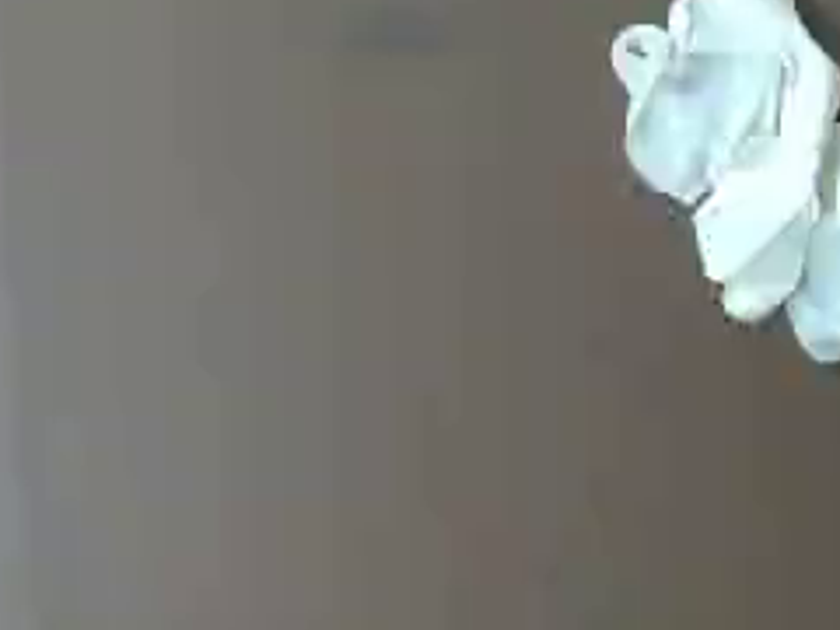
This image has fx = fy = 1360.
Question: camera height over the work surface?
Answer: 59.2 centimeters

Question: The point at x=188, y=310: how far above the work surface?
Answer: 0.0 centimeters

